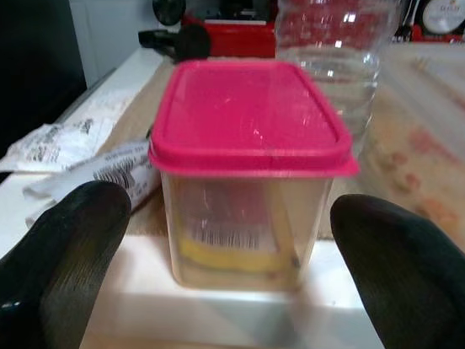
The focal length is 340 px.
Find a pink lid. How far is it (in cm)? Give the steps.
Pixel: (250, 136)
Endpoints: (156, 118), (339, 118)
Span in the image = 339 - 156 = 183 px
Actual span ≈ 6.5 cm
Depth = focal length · actual span / span in the image = 340 · 6.5 / 183 = 12.1 cm
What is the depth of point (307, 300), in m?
0.14
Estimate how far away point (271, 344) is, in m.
0.14
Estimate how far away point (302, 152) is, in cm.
10.5
